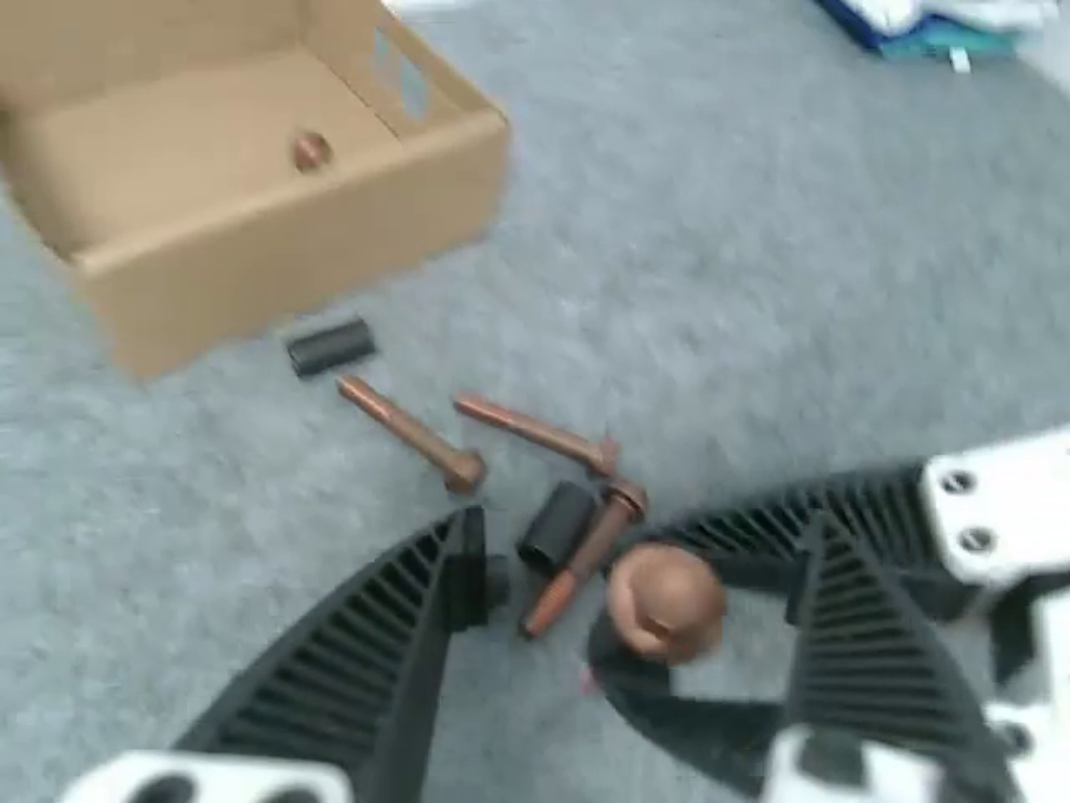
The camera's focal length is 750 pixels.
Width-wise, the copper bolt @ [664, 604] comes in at 0.021 meters.
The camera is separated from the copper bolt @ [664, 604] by 0.125 meters.
